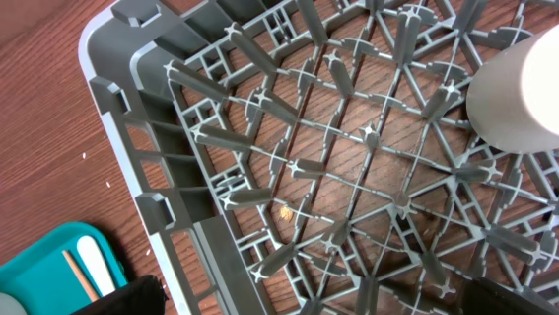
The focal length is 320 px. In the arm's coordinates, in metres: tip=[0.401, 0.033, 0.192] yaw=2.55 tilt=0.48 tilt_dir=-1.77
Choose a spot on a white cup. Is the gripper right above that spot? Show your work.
White cup: at (548, 95)
Where the gripper would land: (355, 220)
Error right in the picture ~ 0.103 m
Error up in the picture ~ 0.076 m
Picture right, in the arm's axes = (cos(yaw), sin(yaw)) = (cos(2.55), sin(2.55)) = (-0.830, 0.558)
Picture up, in the arm's axes = (-sin(yaw), cos(yaw)) = (-0.558, -0.830)
Move = error right * picture right + error up * picture up = 0.103 * (-0.830, 0.558) + 0.076 * (-0.558, -0.830) = (-0.128, -0.006) m
Target = tip + move = (0.401, 0.033) + (-0.128, -0.006) = (0.273, 0.027) m
Distance to move = sqrt((-0.128)**2 + (-0.006)**2) = 0.128 m
Lined up (within 0.02 m)? 0.128 >= 0.02, so no
